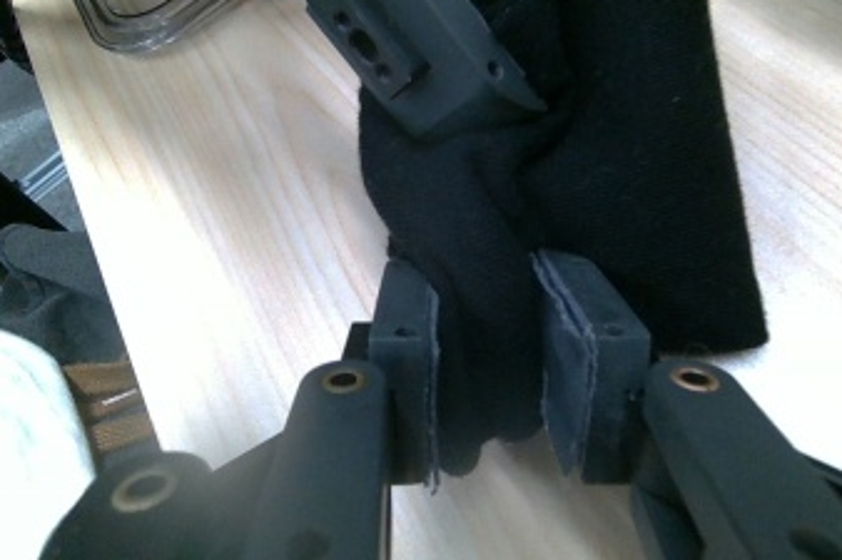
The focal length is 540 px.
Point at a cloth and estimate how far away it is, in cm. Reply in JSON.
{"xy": [601, 180], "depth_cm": 9.4}
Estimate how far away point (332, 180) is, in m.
0.14
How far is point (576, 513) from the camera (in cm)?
9.8
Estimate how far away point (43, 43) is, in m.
0.21
